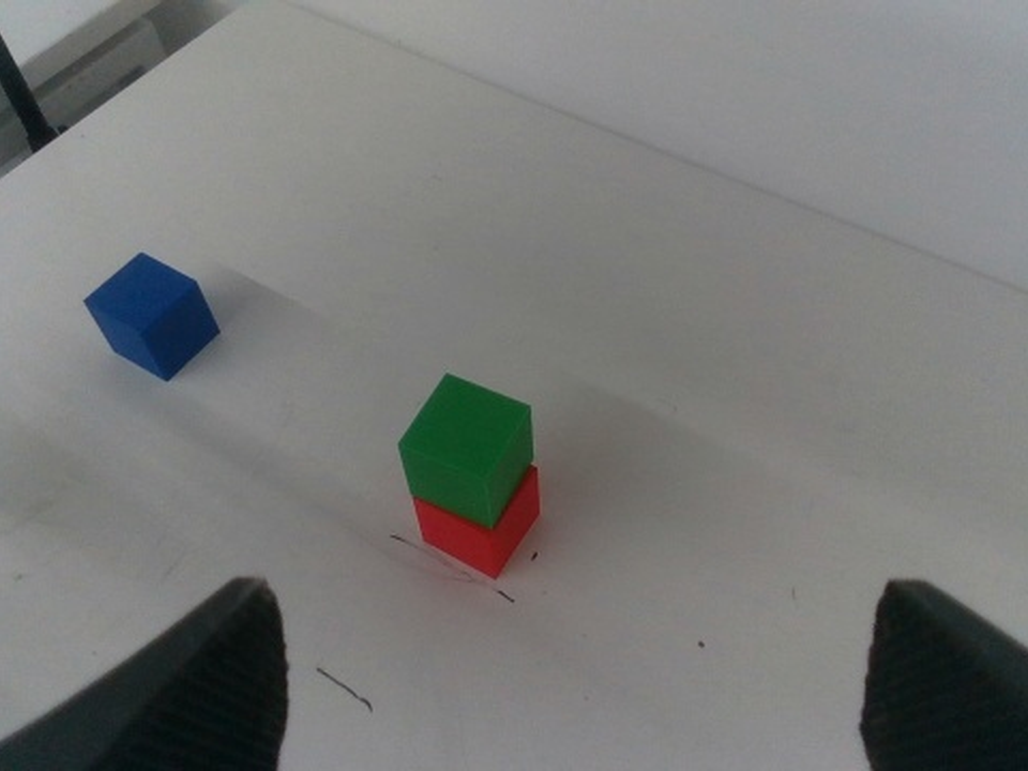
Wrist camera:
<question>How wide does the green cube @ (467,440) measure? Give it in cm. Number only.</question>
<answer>6.5</answer>
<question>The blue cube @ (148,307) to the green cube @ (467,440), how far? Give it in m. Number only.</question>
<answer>0.254</answer>
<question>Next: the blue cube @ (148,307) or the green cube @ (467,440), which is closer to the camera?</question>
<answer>green cube</answer>
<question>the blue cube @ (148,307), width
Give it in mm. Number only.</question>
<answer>71</answer>
